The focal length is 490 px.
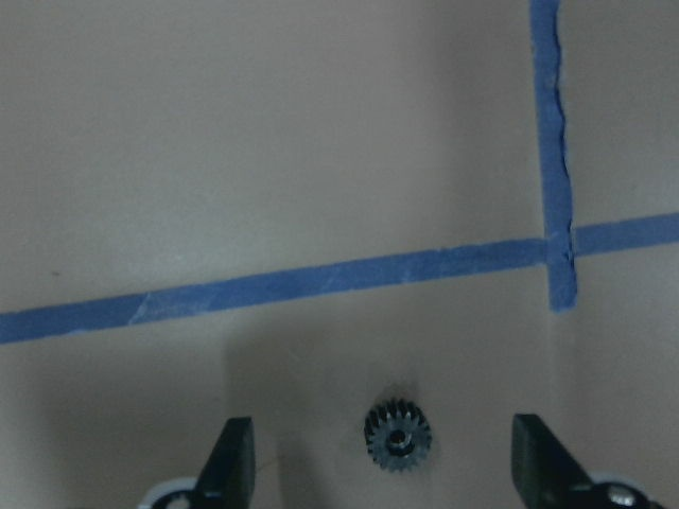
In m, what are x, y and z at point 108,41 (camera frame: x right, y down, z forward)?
(-0.071, -0.064, 0.147)

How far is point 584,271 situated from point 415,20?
3.88 inches

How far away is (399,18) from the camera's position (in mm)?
151

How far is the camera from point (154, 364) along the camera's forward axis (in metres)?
0.16

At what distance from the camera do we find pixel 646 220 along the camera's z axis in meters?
0.16

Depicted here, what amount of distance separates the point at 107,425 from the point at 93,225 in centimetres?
6.7

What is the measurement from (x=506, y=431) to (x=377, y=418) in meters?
0.05

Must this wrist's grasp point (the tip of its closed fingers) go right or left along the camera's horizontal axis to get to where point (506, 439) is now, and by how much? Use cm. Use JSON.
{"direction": "right", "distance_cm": 4.5}

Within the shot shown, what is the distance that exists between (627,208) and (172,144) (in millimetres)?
149

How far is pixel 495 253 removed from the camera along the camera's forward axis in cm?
16.2

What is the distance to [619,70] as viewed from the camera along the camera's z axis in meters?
0.16

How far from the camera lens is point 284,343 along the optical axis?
16.2 cm

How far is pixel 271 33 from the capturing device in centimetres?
14.9

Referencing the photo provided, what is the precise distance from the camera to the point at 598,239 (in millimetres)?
164

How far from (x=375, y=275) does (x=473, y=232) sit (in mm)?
35

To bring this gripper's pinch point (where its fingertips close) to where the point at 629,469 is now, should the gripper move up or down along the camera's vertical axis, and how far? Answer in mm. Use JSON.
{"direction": "down", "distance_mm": 19}

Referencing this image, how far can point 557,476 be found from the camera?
116 millimetres

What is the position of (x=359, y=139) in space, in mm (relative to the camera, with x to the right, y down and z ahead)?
(5, -36, 155)

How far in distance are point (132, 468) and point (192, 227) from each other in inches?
3.34

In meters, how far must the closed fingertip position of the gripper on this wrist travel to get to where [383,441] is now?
0.006

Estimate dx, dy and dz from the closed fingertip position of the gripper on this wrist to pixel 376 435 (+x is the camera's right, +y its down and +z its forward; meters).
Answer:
(-0.001, 0.002, 0.004)

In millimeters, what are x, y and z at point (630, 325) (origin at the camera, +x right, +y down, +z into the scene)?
(99, 25, 169)
